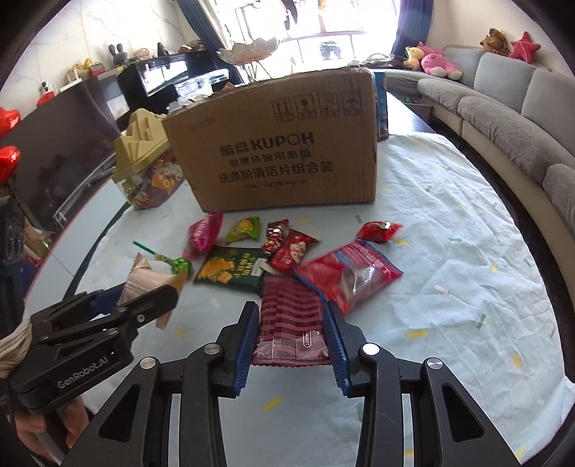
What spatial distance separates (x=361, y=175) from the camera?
0.218 m

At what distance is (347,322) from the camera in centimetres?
16.1

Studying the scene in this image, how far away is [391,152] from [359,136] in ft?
0.601

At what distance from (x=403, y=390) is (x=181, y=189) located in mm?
447

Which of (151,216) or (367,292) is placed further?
(151,216)

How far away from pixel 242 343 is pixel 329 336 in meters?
0.036

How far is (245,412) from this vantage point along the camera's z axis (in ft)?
0.413

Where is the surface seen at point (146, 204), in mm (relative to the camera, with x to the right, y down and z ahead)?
(-290, -86, 372)

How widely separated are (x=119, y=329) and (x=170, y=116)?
0.721 ft

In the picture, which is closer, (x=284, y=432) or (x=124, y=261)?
(x=284, y=432)

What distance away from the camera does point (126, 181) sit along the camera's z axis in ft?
1.078

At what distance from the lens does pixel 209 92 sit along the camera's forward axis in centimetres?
56.1

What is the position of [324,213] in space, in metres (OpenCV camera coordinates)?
(0.039, -0.039, 0.251)

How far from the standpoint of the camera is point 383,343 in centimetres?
14.2

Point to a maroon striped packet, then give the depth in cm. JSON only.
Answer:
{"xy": [291, 313], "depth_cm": 10.4}

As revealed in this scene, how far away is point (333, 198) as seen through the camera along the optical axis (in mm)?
249

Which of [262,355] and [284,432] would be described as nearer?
[262,355]

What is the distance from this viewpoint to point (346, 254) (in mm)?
174
